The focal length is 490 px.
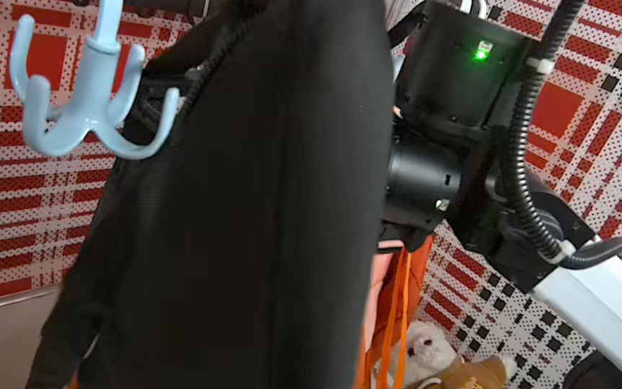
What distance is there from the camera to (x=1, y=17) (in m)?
0.529

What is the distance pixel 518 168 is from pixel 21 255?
724mm

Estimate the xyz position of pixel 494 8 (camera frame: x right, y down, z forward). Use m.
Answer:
(0.332, -0.318, 0.915)

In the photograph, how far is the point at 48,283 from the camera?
788mm

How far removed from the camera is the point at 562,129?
0.864 m

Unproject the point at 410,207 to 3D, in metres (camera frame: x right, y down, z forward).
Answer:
(0.060, 0.008, 0.301)

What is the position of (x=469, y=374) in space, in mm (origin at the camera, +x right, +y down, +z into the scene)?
(256, 274, 807)

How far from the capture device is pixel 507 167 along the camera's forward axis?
0.275 meters

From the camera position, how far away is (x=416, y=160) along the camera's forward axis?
11.50 inches

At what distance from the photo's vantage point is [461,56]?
263mm

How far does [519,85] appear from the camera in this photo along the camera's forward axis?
0.269m

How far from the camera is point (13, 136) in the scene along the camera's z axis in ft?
2.018

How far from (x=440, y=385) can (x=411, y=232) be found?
55.9cm

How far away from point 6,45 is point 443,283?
85.6 cm

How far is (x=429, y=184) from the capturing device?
296mm
